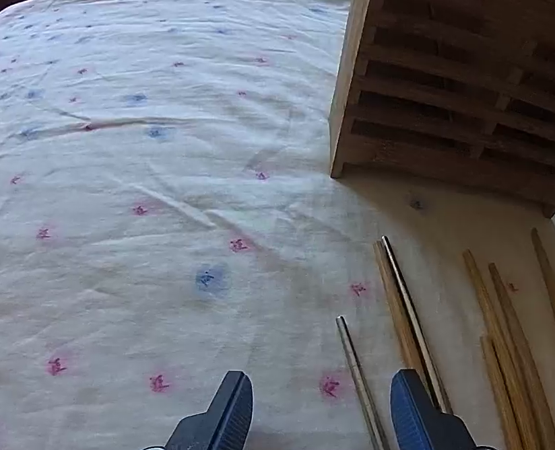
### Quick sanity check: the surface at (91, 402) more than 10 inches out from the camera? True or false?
False

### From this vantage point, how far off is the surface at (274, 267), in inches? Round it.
6

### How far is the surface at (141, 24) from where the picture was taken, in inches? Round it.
13

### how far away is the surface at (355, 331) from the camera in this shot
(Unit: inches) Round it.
6

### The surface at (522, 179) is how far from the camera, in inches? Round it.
8

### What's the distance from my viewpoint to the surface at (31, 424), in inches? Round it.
4

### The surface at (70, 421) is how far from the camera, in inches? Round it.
4

